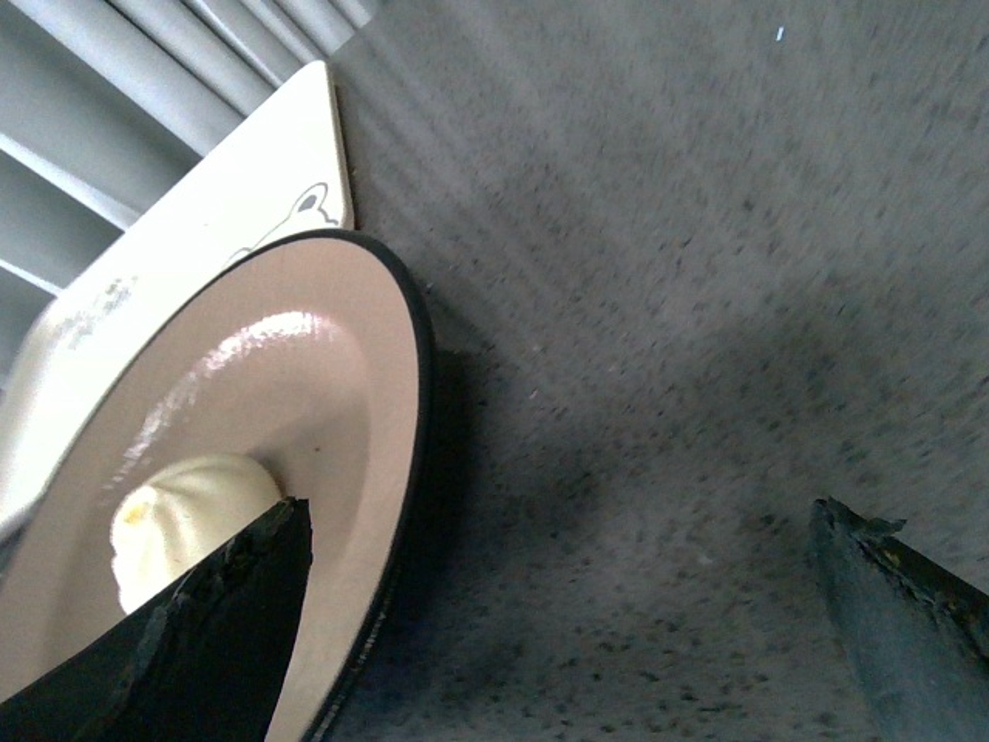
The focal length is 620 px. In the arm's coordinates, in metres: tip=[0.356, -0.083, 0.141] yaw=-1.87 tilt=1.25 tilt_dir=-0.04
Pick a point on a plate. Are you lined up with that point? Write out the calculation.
Plate: at (294, 364)
Where the gripper would land if lowered vertically: (691, 609)
Error right in the image ≈ -0.127 m
Error up in the image ≈ 0.105 m
Image right, in the arm's axes = (cos(yaw), sin(yaw)) = (cos(-1.87), sin(-1.87)) = (-0.295, -0.956)
Image up, in the arm's axes = (-sin(yaw), cos(yaw)) = (0.956, -0.295)
Move = error right × image right + error up × image up = -0.127 × (-0.295, -0.956) + 0.105 × (0.956, -0.295) = (0.138, 0.090) m
Goal = tip + move = (0.356, -0.083) + (0.138, 0.090) = (0.494, 0.007) m
Distance to move = √(0.138² + 0.090²) = 0.165 m
Lined up (within 0.02 m)? 0.165 ≥ 0.02, so no
